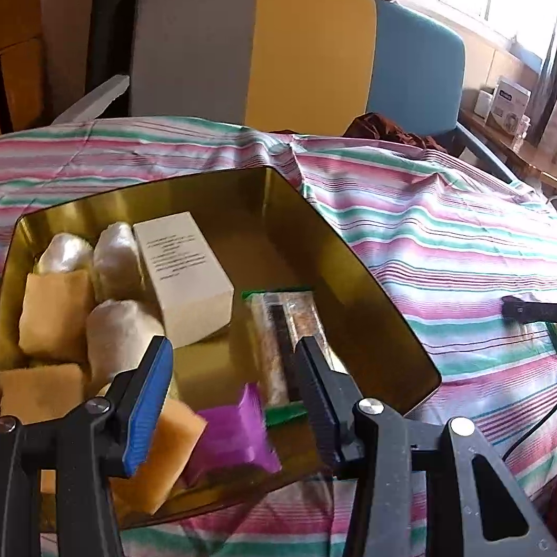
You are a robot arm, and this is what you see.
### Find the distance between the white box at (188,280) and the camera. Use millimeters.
218 millimeters

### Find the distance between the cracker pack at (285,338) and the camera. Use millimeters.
219 millimeters

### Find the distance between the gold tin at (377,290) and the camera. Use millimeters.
225 millimeters

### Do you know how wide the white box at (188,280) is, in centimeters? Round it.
5 centimeters

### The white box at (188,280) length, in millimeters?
104 millimeters

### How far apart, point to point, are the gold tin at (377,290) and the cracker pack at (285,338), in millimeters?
79 millimeters

